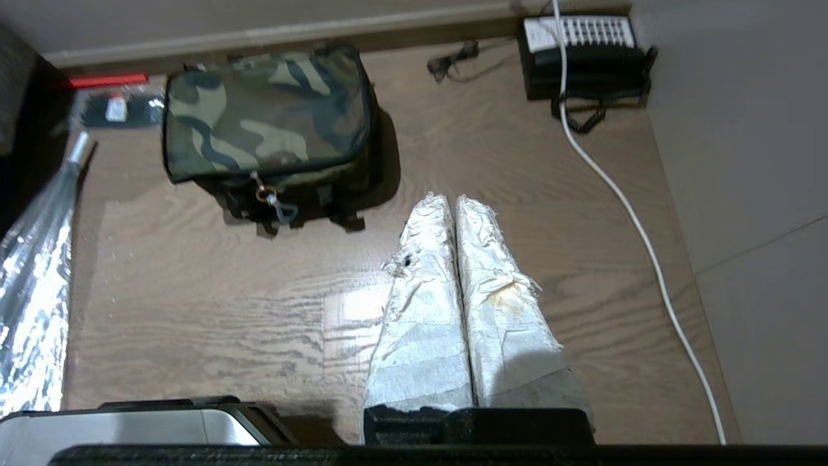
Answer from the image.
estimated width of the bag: 31.3 cm
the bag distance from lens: 61.0 cm
